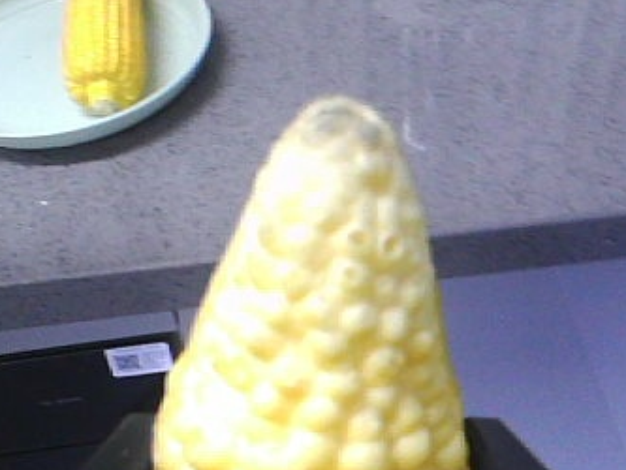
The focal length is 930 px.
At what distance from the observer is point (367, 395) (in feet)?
0.312

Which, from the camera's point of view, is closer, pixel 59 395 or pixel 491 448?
pixel 491 448

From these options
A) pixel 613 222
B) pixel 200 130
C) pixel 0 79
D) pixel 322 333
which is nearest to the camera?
pixel 322 333

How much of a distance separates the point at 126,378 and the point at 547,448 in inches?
13.71

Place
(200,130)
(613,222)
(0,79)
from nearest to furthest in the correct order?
(613,222), (200,130), (0,79)

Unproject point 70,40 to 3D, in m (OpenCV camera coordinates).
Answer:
(-0.155, -0.125, 0.603)

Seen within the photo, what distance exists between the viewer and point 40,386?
616 millimetres

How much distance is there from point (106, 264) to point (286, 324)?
440 millimetres

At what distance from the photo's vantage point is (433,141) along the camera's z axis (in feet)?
1.848

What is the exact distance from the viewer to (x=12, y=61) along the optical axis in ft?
2.141

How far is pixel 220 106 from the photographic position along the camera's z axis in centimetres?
60.3

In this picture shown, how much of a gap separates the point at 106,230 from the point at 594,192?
10.95 inches

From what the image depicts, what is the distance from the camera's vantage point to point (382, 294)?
0.096 metres

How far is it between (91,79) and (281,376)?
0.521 meters

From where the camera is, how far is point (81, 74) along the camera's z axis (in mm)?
586

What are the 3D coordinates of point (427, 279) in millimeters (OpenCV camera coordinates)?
(13, 5, 101)

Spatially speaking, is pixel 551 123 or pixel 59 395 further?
pixel 59 395

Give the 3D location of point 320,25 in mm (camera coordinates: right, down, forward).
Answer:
(5, -148, 658)

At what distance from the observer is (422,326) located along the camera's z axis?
99 millimetres

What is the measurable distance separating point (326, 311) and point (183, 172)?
479 millimetres

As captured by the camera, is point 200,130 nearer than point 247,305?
No

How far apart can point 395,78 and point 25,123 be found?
0.242 m

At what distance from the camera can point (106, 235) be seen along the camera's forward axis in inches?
20.95
